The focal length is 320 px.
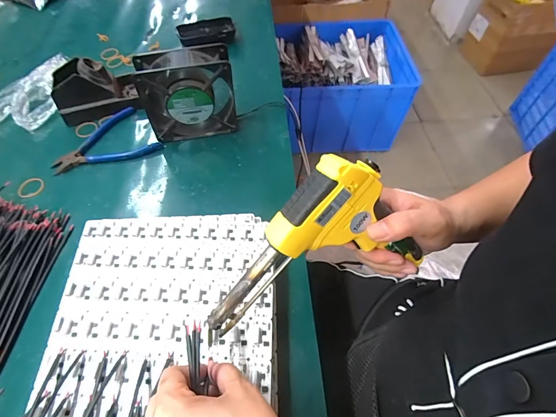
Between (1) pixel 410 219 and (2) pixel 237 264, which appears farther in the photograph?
(2) pixel 237 264

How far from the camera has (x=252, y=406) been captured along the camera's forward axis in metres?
0.195

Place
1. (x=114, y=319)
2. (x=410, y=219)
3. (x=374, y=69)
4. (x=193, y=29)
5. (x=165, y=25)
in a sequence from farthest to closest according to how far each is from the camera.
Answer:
(x=374, y=69)
(x=165, y=25)
(x=193, y=29)
(x=114, y=319)
(x=410, y=219)

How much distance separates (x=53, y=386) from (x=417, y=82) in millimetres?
1438

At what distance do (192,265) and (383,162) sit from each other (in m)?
1.482

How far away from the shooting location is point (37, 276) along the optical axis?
34.4 cm

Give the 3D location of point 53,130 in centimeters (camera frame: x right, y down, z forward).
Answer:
(-36.6, -12.6, 49.6)

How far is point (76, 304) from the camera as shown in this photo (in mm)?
298

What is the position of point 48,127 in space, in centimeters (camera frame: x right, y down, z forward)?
(-37.5, -13.3, 49.5)

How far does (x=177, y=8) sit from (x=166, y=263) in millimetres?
683

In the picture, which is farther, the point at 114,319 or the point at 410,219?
the point at 114,319

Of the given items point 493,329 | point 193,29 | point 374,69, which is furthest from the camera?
point 374,69

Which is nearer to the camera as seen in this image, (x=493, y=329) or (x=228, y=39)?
(x=493, y=329)

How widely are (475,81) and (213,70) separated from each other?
210.7 centimetres

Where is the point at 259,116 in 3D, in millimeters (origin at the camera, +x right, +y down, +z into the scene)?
(-30, -143, 500)

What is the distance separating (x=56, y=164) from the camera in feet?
1.449

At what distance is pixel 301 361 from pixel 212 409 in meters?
0.140

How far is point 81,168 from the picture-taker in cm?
44.0

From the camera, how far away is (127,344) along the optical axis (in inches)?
10.96

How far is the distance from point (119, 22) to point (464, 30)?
7.503ft

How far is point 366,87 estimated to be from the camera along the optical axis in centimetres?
127.6

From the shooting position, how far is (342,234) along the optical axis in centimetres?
25.5

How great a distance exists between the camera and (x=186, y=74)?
0.403 meters
